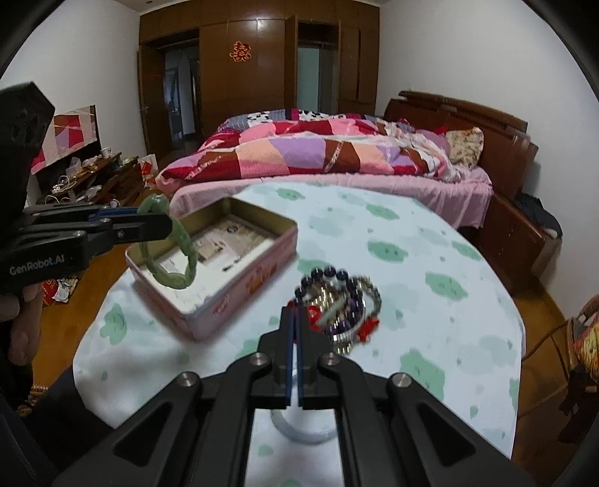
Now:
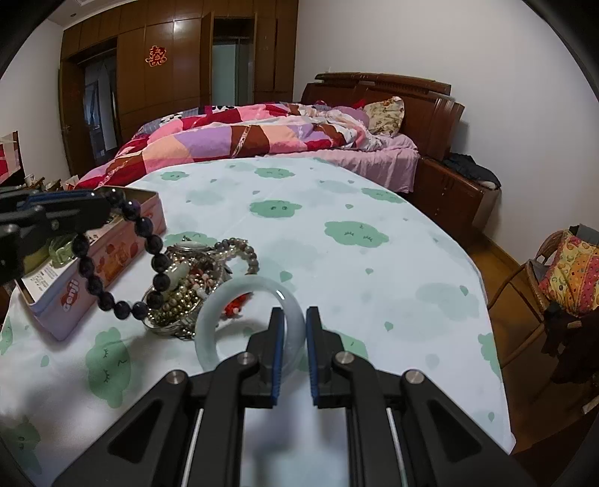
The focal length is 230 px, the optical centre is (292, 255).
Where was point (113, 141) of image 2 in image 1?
[192, 125]
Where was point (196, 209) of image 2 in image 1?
[321, 238]
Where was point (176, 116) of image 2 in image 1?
[263, 115]
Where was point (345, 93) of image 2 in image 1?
[428, 115]
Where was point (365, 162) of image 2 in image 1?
[445, 193]
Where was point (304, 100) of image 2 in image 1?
[388, 115]
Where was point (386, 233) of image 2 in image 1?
[466, 289]
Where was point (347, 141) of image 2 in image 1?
[430, 170]
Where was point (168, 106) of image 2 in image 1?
[251, 101]
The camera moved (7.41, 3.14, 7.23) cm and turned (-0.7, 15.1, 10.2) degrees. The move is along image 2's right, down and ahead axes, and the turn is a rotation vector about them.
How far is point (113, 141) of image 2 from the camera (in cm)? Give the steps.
Same point in image 1: (192, 125)
Lens distortion: too large to triangulate
Depth by eye: about 312.2 cm
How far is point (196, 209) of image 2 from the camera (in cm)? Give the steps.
Same point in image 1: (321, 238)
Lens distortion: too large to triangulate
Depth by eye: about 28.7 cm
